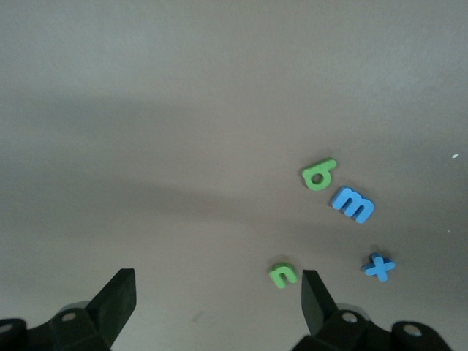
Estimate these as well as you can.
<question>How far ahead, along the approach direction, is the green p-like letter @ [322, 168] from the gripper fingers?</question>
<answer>Around 10.5 centimeters</answer>
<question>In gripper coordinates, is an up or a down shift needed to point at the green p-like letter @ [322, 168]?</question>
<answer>Up</answer>
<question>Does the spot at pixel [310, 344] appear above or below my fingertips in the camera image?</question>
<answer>Below</answer>
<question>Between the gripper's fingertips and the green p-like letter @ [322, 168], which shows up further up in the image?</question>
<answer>The green p-like letter @ [322, 168]</answer>
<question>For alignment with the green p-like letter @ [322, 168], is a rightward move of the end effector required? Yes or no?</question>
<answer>Yes</answer>
